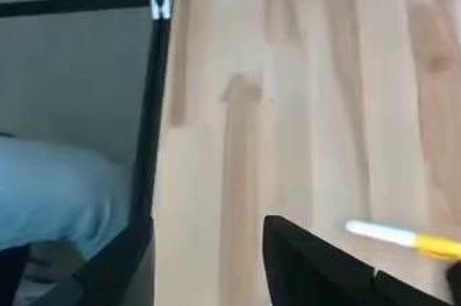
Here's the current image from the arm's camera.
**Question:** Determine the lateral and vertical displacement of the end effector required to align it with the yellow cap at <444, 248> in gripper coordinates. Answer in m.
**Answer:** right 0.191; down 0.117

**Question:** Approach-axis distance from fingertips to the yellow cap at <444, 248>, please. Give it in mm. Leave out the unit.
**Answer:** 191

